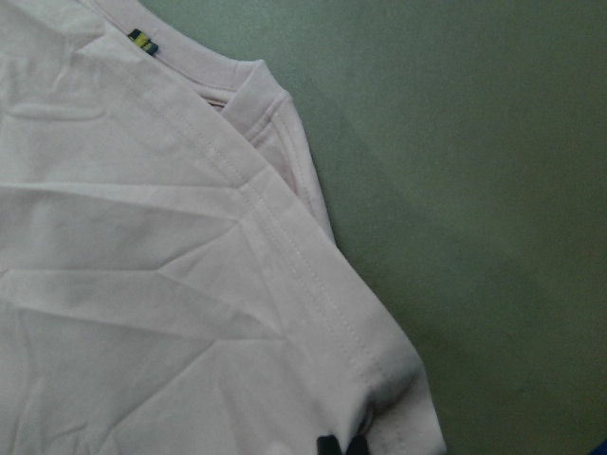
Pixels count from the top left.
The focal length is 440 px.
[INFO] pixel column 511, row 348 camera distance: 18.0 cm.
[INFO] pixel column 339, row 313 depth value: 16.3 cm.
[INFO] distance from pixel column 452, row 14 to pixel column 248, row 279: 15.2 cm.
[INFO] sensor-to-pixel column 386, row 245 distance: 19.1 cm.
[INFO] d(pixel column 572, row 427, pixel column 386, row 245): 10.3 cm.
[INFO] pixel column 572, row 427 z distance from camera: 17.4 cm.
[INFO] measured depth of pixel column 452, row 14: 20.1 cm.
